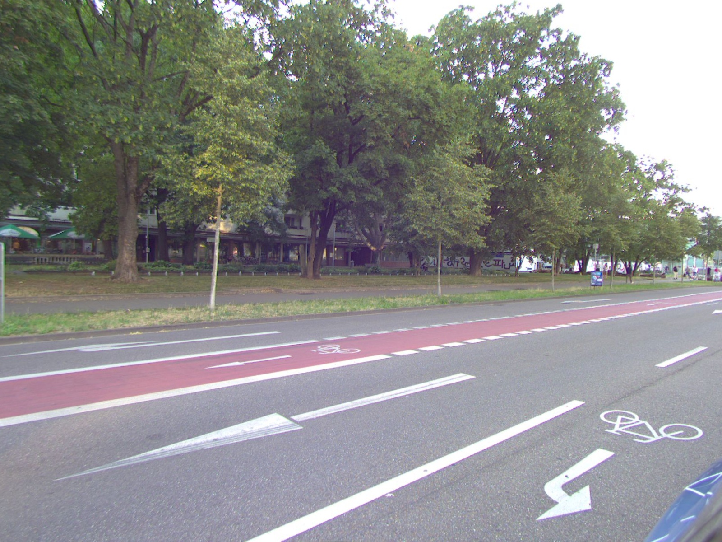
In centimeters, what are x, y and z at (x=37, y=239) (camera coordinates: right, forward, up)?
(-3151, 4212, 292)

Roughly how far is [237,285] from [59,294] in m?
6.84

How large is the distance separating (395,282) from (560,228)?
9.83 metres

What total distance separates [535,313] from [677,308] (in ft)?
21.1

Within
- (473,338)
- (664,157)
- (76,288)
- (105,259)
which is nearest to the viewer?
(473,338)

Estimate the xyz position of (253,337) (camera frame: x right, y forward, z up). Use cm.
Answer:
(-219, 903, -130)

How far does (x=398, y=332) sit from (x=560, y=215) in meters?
19.8

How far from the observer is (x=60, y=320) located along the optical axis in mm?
9519

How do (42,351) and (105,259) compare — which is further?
(105,259)

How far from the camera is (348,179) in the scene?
57.7 feet

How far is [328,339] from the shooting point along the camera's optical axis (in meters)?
8.86

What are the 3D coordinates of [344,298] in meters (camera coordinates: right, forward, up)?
(-0.63, 16.98, -1.00)

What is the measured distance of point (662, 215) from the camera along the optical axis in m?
38.4

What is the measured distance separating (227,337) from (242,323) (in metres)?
2.27

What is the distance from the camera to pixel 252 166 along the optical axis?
1121 centimetres

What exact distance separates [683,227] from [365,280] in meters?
29.7

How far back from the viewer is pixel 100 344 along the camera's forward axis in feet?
26.4

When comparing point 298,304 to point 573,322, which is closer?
point 573,322

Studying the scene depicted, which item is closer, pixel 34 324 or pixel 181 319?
pixel 34 324

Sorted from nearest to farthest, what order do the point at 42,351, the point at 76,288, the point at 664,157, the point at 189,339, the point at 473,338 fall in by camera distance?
the point at 42,351
the point at 189,339
the point at 473,338
the point at 76,288
the point at 664,157

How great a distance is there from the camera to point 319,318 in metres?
12.4

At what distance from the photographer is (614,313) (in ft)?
49.2

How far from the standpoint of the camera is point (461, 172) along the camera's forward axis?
749 inches
